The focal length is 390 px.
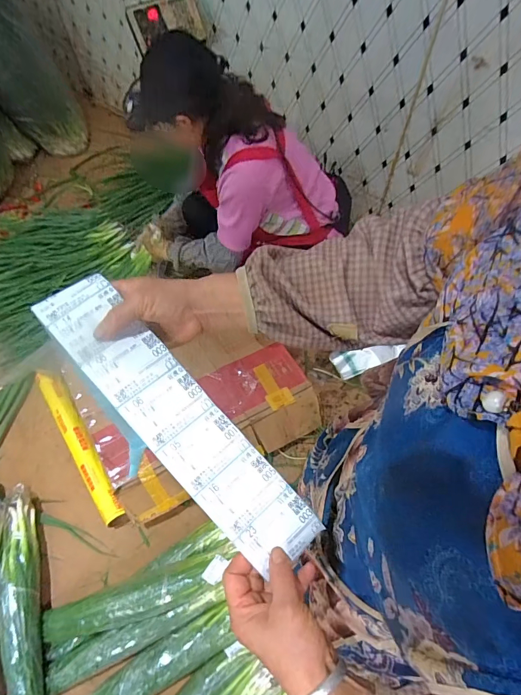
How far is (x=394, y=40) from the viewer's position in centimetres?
122.9

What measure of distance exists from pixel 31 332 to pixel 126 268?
0.457 metres

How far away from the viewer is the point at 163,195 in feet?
5.178

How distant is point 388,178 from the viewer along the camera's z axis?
149.1 centimetres

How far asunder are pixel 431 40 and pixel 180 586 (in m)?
1.576

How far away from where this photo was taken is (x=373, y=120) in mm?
1414

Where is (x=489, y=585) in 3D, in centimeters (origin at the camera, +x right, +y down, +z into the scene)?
(10.8, 11.3, 16.9)

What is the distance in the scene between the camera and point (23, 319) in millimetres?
1452

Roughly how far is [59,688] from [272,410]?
0.924 metres

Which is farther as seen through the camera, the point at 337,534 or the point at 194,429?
the point at 337,534

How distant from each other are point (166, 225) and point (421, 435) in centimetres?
125.6

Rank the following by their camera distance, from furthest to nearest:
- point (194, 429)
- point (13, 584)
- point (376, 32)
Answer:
point (376, 32) → point (13, 584) → point (194, 429)

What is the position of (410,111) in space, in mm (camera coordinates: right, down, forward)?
(461, -706, 1316)

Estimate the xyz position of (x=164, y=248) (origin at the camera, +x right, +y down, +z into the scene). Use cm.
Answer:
(-30.0, -29.2, 125.4)

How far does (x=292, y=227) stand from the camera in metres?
1.174

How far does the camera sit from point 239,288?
1.227ft

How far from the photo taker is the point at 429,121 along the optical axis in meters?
1.290

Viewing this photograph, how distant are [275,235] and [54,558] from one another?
1.166 metres

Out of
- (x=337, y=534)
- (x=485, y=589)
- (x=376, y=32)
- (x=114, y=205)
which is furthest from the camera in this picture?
(x=114, y=205)

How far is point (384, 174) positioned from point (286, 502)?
1438 millimetres

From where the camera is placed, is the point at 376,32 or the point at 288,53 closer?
the point at 376,32

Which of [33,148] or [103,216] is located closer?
[103,216]

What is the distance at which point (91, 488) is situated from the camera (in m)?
1.124
